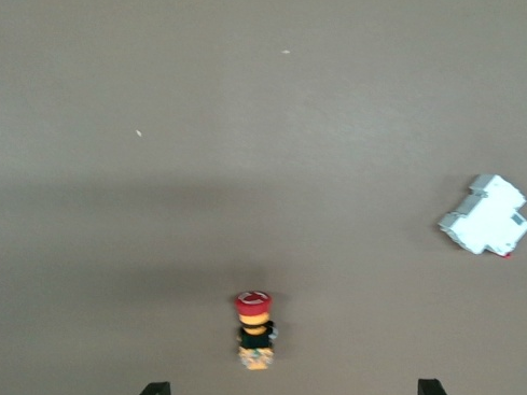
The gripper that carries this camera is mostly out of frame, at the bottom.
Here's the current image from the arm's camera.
the white breaker at pixel [486, 215] observed depth: 42.8cm
pre-approach gripper alignment for the white breaker at pixel [486, 215]: 18.2cm right; 5.0cm up
